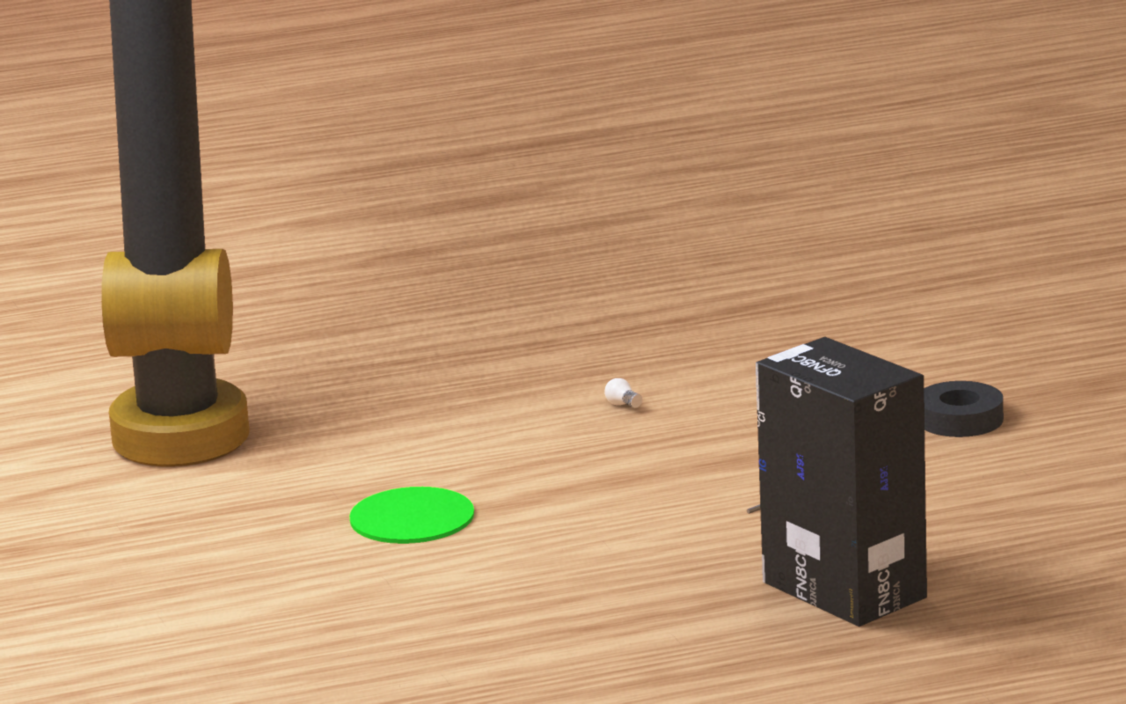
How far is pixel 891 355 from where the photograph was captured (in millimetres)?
3166

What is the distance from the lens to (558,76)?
388.8 cm

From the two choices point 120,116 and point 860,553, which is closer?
point 860,553

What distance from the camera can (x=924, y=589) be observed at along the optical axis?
274.1 cm

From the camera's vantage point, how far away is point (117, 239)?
11.519 ft

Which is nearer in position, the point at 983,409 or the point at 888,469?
the point at 888,469

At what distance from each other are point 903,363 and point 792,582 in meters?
0.44

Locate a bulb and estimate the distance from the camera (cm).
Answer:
[622, 393], 308.1 cm

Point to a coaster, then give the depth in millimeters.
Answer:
(412,515), 2911 millimeters

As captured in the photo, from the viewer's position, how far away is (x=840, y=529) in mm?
2693

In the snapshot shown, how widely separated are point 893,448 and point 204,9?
5.466ft

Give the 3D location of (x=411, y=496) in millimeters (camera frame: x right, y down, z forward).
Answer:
(-116, 111, 2943)

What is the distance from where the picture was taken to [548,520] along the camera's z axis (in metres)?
2.90

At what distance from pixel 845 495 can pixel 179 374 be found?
611 millimetres

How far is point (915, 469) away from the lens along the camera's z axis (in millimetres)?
2700

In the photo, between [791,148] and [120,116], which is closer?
[120,116]

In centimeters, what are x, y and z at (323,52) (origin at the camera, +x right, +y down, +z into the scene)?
(-25.0, -31.2, 400.0)

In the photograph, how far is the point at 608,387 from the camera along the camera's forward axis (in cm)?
308.9

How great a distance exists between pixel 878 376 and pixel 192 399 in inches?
24.50
